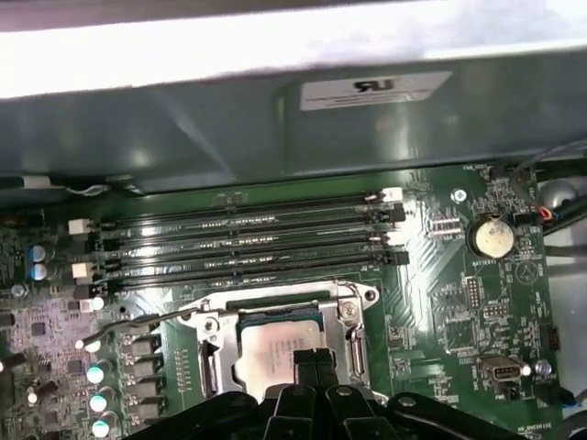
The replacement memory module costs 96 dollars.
The case wall near x=275, y=127 and the surface at x=16, y=418: how much farther off is the second one (mm)?
Around 81 millimeters deeper.
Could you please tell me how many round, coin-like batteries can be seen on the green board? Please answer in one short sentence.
There is one round, coin-like battery on the board.
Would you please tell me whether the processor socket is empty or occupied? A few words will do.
Occupied by a processor
Need depth of the surface at x=582, y=133 from the camera. (Unit: mm)
The camera is 146 millimeters from the surface at x=582, y=133.
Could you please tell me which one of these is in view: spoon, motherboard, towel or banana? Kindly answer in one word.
Motherboard
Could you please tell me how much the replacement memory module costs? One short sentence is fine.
The replacement memory module costs 96 dollars.
Tell me if the surface at x=84, y=231 is nearer to the camera than 100 millimeters. (Y/N)
N
